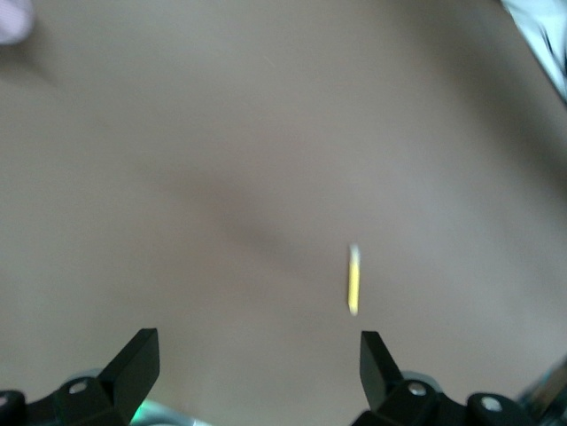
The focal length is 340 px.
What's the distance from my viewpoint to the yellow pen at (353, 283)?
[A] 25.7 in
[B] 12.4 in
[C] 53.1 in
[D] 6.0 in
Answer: [A] 25.7 in
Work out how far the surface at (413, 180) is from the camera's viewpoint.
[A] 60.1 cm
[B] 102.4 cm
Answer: [A] 60.1 cm
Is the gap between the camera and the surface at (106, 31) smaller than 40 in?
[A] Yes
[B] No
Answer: [A] Yes
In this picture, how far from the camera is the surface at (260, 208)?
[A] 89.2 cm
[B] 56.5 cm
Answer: [B] 56.5 cm
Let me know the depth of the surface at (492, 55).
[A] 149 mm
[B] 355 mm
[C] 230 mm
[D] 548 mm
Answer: [D] 548 mm
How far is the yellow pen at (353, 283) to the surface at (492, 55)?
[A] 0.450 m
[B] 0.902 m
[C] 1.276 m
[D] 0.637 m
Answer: [A] 0.450 m
